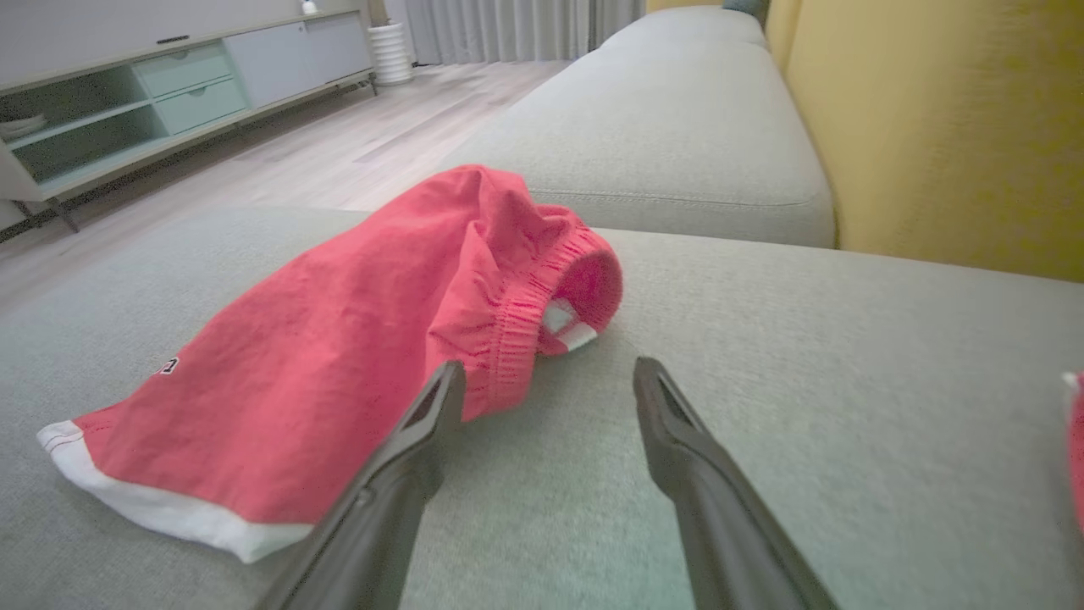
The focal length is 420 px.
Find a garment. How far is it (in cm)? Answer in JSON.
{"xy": [223, 454], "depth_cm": 18.1}
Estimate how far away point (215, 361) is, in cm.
19.6
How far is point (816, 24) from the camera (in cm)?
84.0
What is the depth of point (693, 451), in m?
0.077
